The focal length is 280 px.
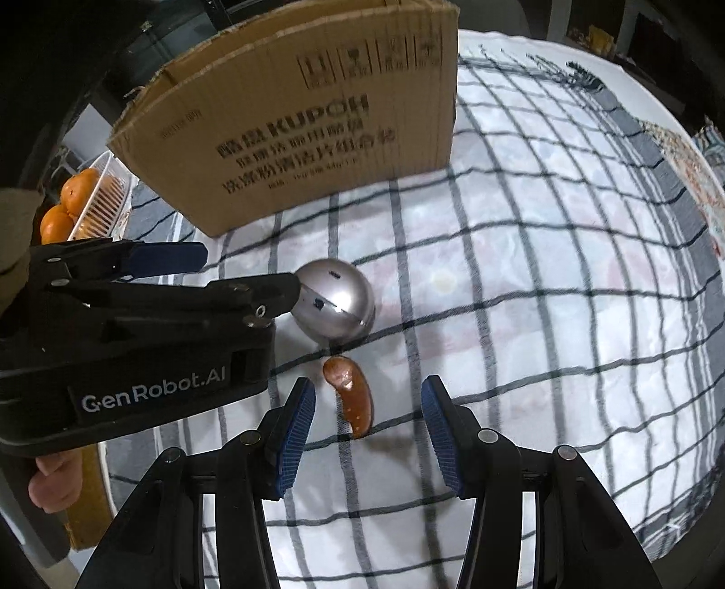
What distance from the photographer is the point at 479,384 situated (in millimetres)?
169

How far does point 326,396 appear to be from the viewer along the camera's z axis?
0.183 m

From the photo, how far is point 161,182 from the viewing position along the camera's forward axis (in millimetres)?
147

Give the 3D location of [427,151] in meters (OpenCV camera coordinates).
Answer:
(0.048, -0.127, 0.190)

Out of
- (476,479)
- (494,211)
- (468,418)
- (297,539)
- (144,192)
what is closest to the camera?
(476,479)

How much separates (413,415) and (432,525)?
8.4 centimetres

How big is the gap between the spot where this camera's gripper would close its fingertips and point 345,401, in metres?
0.051

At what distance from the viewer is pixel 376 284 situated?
0.198 metres

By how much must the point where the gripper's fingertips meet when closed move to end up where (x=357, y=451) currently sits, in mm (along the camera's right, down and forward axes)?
(-7, 56, 40)

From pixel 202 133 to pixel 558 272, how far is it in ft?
0.878

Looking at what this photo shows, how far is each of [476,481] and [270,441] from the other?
0.062m

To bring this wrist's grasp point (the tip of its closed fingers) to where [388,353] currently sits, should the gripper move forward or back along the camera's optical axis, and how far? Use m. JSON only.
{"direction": "forward", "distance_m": 0.055}

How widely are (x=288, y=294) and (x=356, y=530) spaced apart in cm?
16.6

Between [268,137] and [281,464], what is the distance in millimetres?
179

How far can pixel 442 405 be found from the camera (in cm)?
9.4

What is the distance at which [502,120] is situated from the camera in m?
0.227

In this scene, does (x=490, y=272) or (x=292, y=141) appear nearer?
(x=292, y=141)

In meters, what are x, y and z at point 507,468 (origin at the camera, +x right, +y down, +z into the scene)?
(0.038, 0.042, 0.060)

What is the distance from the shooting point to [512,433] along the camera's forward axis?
6.12 inches

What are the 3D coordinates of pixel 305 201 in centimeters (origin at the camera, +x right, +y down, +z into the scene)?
(-5.3, -9.5, 22.3)

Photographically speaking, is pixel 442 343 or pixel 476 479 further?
pixel 442 343

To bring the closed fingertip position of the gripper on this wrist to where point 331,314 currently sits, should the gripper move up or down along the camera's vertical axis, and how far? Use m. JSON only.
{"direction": "up", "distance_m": 0.035}

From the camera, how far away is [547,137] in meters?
0.213

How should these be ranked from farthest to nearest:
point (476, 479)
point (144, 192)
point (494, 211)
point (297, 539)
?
point (144, 192) > point (494, 211) > point (297, 539) > point (476, 479)

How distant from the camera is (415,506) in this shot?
15.2 centimetres

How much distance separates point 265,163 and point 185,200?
0.241 feet

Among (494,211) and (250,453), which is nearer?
(250,453)
